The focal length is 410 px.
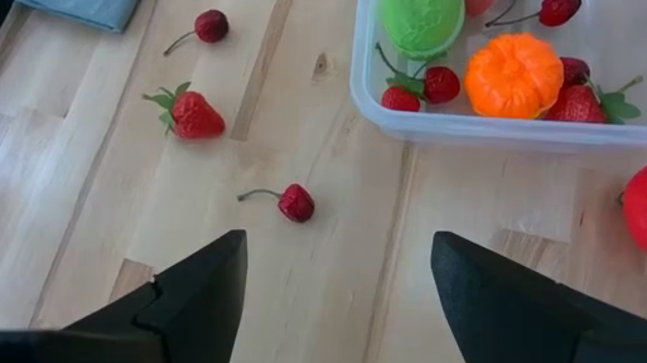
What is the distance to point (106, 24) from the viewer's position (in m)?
0.30

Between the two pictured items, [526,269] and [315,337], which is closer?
[526,269]

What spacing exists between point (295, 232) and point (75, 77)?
0.707 feet

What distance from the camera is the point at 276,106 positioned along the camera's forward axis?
285 millimetres

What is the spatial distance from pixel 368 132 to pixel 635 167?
161 millimetres

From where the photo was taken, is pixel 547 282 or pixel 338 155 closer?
pixel 547 282

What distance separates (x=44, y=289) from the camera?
0.868 feet

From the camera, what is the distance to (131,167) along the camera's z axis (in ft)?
0.93

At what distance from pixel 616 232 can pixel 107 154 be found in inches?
13.08

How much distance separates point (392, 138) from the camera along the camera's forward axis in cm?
27.1

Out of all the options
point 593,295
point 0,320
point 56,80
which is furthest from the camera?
point 56,80

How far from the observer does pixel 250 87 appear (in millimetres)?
291

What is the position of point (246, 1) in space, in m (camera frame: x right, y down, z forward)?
(-0.060, -0.139, 0.312)

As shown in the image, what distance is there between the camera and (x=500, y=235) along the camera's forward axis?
9.80 inches

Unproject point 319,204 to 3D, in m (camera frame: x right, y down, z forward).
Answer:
(-0.003, 0.015, 0.264)

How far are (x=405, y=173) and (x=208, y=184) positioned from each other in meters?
0.13

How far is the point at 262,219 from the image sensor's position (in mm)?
264

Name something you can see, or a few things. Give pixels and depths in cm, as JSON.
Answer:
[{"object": "strawberry", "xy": [191, 115], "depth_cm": 26.1}]
